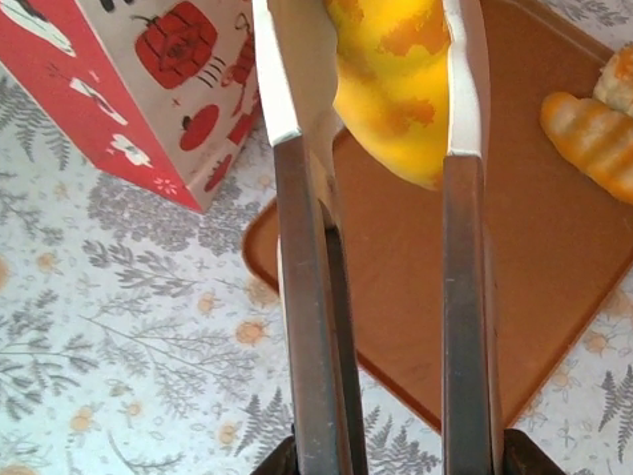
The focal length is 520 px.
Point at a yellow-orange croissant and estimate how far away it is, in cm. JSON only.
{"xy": [600, 140], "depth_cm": 43.7}
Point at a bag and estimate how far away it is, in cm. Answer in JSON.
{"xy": [130, 49], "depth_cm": 26.0}
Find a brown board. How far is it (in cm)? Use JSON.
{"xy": [565, 238], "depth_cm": 44.8}
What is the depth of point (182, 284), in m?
0.434
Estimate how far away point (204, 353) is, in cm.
41.9
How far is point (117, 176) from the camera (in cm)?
45.4
